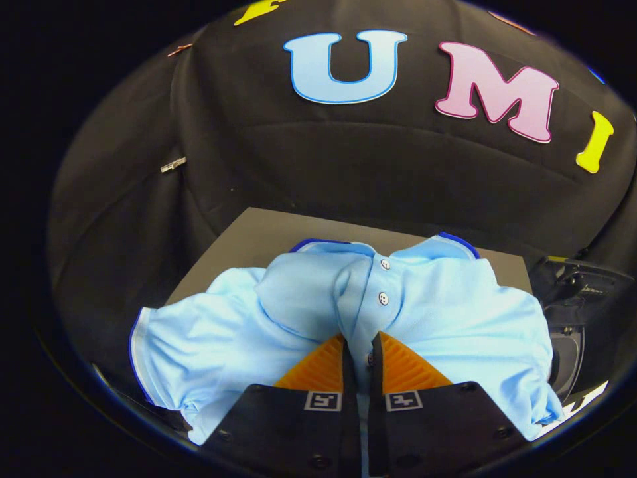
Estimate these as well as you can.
Is the spot at column 416, row 396 nearer than 1.1 inches to the camera or not? Write 1 for yes and 0 for no.

0

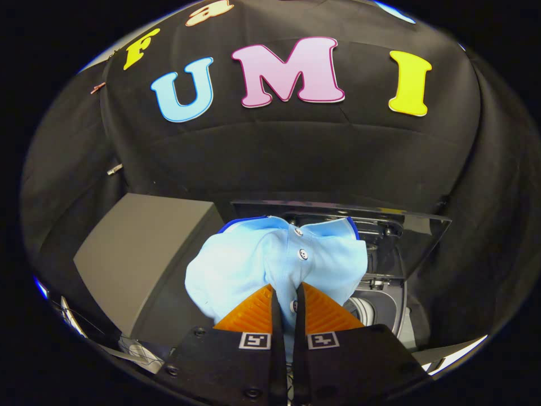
Is the spot at column 366, row 166 nearer than 30 inches to the camera or not? Write 1 for yes and 0 for no.

1

